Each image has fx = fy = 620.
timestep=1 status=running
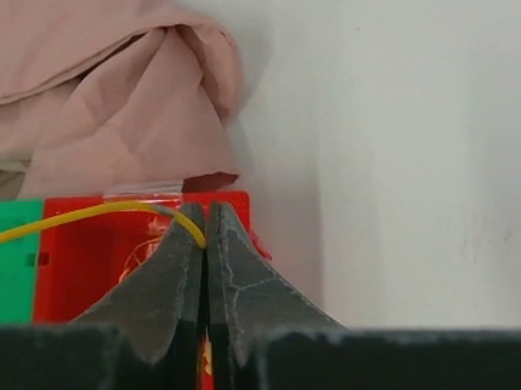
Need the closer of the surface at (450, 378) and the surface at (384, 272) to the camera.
the surface at (450, 378)

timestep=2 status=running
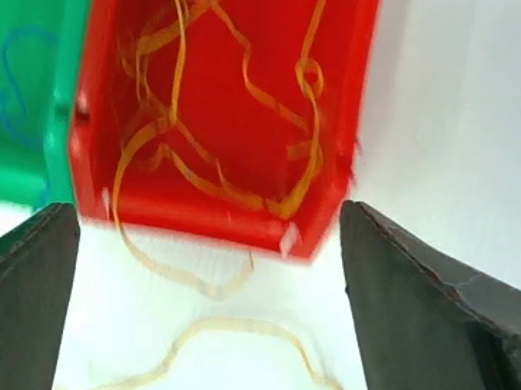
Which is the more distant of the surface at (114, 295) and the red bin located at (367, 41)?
the surface at (114, 295)

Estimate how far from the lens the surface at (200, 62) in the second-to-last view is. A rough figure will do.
16 in

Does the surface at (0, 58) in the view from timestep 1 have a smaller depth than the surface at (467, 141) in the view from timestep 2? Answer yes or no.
no

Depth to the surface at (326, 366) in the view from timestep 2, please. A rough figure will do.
14 in

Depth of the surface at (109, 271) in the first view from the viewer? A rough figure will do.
15 in

